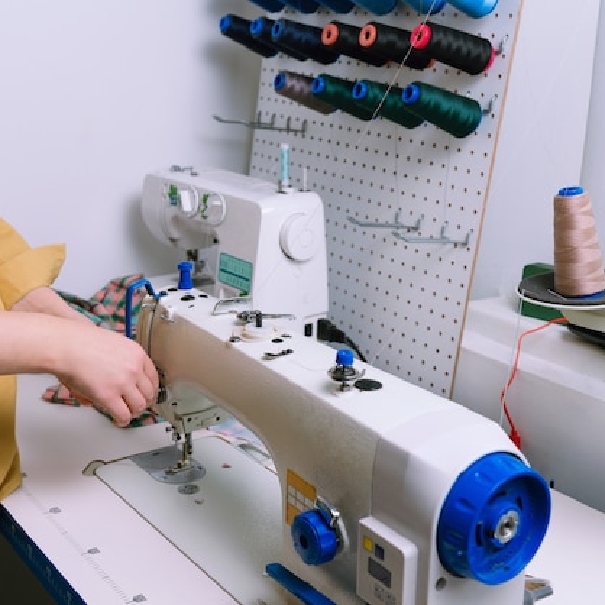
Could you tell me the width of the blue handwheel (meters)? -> around 0.12 meters
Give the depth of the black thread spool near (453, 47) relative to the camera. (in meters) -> around 1.91 meters
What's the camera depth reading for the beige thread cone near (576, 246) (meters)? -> around 1.72 meters
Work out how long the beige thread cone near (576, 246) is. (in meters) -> around 0.15 meters
